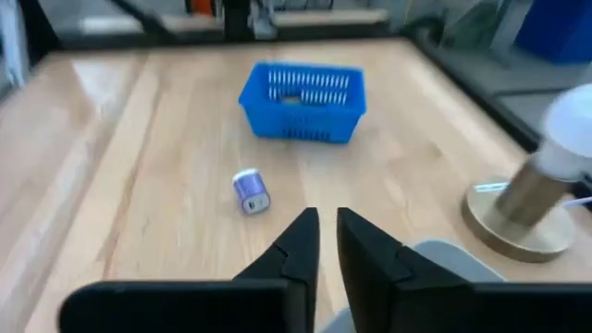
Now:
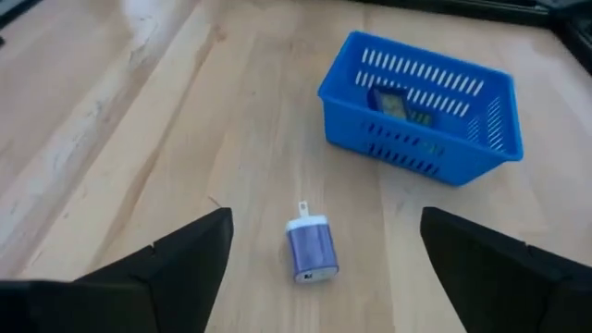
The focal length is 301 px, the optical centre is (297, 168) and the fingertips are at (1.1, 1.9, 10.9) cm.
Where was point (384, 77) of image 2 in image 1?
[286, 88]
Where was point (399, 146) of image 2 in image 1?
[299, 124]
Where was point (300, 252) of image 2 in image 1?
[243, 189]
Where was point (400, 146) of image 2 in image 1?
[300, 124]
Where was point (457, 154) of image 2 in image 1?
[334, 119]
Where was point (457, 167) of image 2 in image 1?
[339, 128]
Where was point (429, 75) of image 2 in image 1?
[314, 80]
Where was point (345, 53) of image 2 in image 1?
[254, 76]
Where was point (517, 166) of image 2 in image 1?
[384, 124]
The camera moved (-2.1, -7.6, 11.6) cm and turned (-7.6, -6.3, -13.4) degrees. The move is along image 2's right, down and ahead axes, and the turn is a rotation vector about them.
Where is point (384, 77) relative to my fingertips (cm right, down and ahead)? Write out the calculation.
Same point in image 1: (286, 88)
Lens distortion: small
With the camera's turn undone = (286, 88) rotated by (7.6, 6.3, 13.4) degrees = (344, 47)
Parallax in x = 344 − 384 = -40 px
Pixels from centre = 344 − 297 = 47 px
Depth = (focal length × move right − pixels from centre × move ahead) ÷ parallax = (301 × (-2.1) − 47 × 11.6) ÷ (-40) = (-632.1 − 545.2) ÷ (-40) = -1177.3 ÷ (-40) = 29.4 cm
Right of the camera = (x − centre x) × depth ÷ focal length = (384 − 297) × 29.4 ÷ 301 = 8.5 cm
Down from the camera = (y − centre y) × depth ÷ focal length = (77 − 168) × 29.4 ÷ 301 = -8.9 cm
Offset = (right, down, depth) − fingertips = (8.5, -8.9, 29.4) − (1.1, 1.9, 10.9) = (7.4, -10.8, 18.5) cm
Between the fingers? no
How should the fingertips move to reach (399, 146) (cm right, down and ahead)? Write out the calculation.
Same point in image 1: (299, 124)
Lens distortion: small
With the camera's turn undone = (299, 124) rotated by (7.6, 6.3, 13.4) degrees = (348, 88)
Parallax in y = 88 − 146 = -58 px
Pixels from centre = 88 − 168 = -80 px
Depth = (focal length × move down − pixels from centre × move ahead) ÷ parallax = (301 × (-7.6) − (-80) × 11.6) ÷ (-58) = (-2287.6 − (-928)) ÷ (-58) = -1359.6 ÷ (-58) = 23.4 cm
Right of the camera = (x − centre x) × depth ÷ focal length = (399 − 297) × 23.4 ÷ 301 = 7.9 cm
Down from the camera = (y − centre y) × depth ÷ focal length = (146 − 168) × 23.4 ÷ 301 = -1.7 cm
Offset = (right, down, depth) − fingertips = (7.9, -1.7, 23.4) − (1.1, 1.9, 10.9) = (6.8, -3.6, 12.5) cm
Between the fingers? no
